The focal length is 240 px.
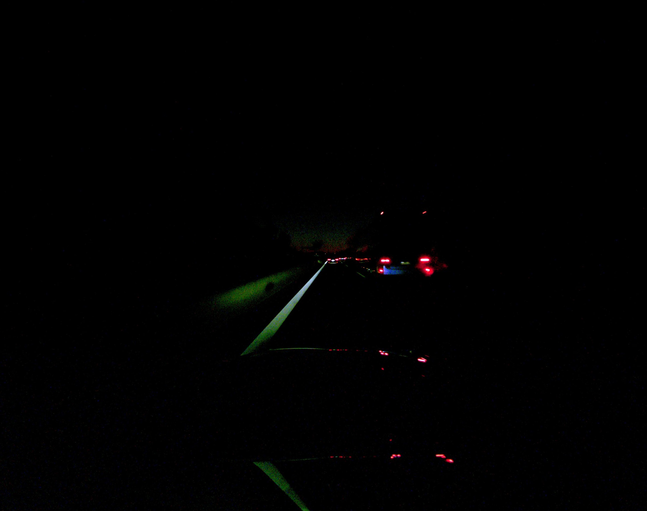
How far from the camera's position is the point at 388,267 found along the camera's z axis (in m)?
11.9

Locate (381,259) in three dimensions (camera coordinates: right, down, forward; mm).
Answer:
(2905, 268, 13208)

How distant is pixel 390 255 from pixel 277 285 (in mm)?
5586

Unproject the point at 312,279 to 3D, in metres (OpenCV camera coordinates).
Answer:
(-0.97, 1.60, 15.27)

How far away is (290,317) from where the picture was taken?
19.5 feet

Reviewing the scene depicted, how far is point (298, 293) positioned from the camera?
982cm

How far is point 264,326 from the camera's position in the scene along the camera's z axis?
510 cm

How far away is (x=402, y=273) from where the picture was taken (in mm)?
11876

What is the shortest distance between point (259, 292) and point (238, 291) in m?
1.69

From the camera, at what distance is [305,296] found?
8.98 metres

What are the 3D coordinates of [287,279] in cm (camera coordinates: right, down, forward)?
(-226, 141, 1364)

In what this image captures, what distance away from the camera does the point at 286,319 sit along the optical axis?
577 centimetres

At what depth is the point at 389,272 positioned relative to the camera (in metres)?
11.9

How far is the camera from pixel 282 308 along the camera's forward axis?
693 cm
